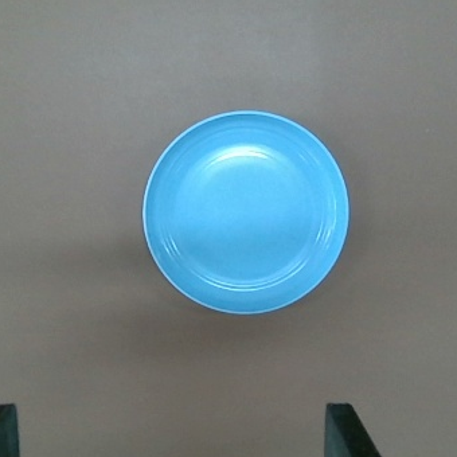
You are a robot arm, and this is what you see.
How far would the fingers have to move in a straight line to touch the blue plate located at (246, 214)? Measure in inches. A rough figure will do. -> approx. 14 inches
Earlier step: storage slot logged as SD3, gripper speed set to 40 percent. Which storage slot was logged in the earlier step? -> Slot SD3
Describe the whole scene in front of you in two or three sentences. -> A round, shiny blue plate sits alone on a plain grey-brown surface, seen from above. Two dark gripper fingertips show at the bottom edge of the view.
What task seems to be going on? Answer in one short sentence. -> You may be about to pick up the item below or place something on it, but the task isn't clear yet.
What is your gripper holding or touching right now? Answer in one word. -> Nothing
